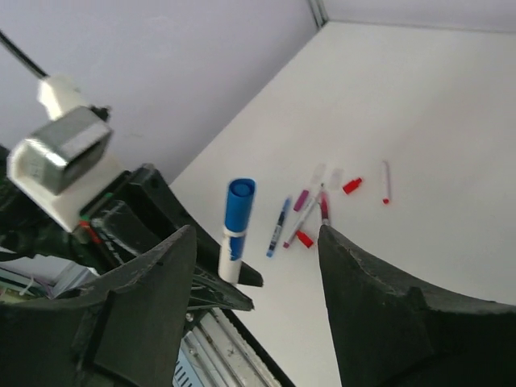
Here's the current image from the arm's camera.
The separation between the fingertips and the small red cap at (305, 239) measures 378 millimeters.
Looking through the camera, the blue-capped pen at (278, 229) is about 553 millimeters away.
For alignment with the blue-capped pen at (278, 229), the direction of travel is right.
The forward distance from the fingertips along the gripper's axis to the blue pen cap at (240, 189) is 27 millimeters.
